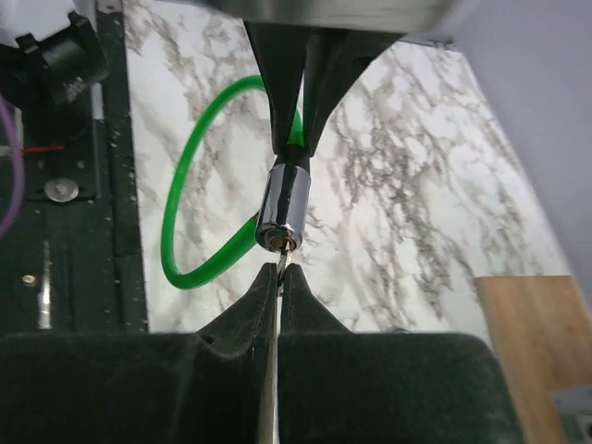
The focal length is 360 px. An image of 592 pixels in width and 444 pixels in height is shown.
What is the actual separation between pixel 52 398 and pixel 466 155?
0.74 m

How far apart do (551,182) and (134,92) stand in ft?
2.43

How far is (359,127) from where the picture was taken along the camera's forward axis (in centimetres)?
60.4

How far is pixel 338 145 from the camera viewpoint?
57.0cm

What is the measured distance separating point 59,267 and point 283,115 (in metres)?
0.33

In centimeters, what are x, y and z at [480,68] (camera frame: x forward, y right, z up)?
(80.1, 40.6, 34.5)

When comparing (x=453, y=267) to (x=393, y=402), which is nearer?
(x=393, y=402)

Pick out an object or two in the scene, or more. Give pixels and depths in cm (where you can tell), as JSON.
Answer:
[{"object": "chrome cylinder", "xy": [283, 205], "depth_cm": 15.9}, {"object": "key", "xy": [280, 265]}]

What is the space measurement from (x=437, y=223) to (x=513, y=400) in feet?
0.88

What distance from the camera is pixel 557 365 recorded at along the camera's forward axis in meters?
0.54

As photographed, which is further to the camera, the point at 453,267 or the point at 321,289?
the point at 453,267

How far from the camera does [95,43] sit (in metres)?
0.34

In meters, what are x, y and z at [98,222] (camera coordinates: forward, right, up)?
(0.400, -0.222, 0.002)

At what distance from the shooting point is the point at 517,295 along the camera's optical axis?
56.8 cm

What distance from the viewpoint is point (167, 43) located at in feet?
1.73

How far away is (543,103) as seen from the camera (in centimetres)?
69.0

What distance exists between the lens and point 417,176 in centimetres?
60.9

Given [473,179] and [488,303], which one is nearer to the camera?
[488,303]
